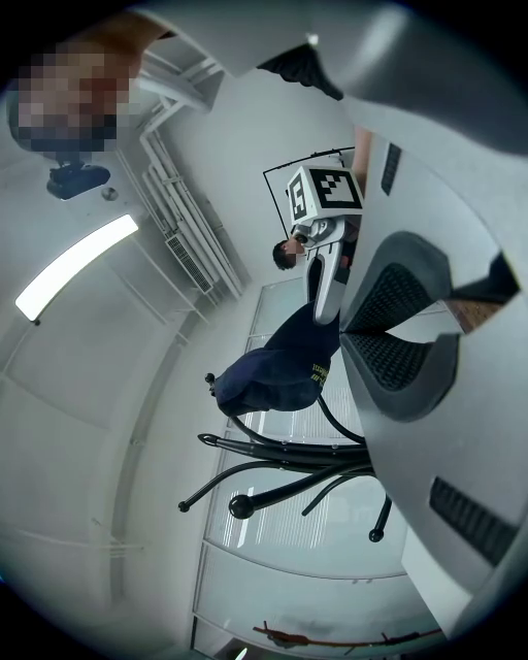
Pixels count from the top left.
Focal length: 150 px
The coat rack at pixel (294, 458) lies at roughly 20.7 cm from the camera.
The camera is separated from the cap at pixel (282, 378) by 18.6 cm.
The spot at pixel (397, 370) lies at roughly 6.3 cm from the camera.
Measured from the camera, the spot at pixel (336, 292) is 16.8 cm away.
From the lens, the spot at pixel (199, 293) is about 237.7 cm away.
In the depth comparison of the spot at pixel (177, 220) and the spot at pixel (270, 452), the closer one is the spot at pixel (270, 452).
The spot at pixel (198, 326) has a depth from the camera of 237.1 cm.
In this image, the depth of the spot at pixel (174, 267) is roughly 203.5 cm.
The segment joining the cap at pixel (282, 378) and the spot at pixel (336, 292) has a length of 12.2 cm.
